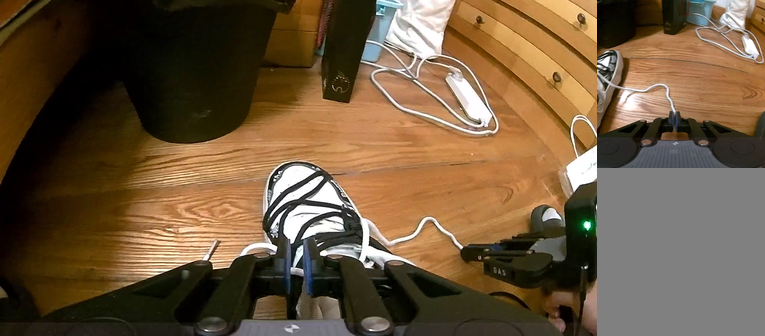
Given the spot at pixel (x=741, y=106) and the spot at pixel (x=680, y=24), the farther one from the lens is the spot at pixel (x=680, y=24).
In the real scene, the spot at pixel (x=646, y=112) and the spot at pixel (x=648, y=112) are separated by 0.004 metres, point to point.
From the viewpoint of this photo, the spot at pixel (x=646, y=112) is 0.167 metres away.
The direct distance between the spot at pixel (x=620, y=45) and the spot at pixel (x=730, y=20) works out to 0.691 metres.
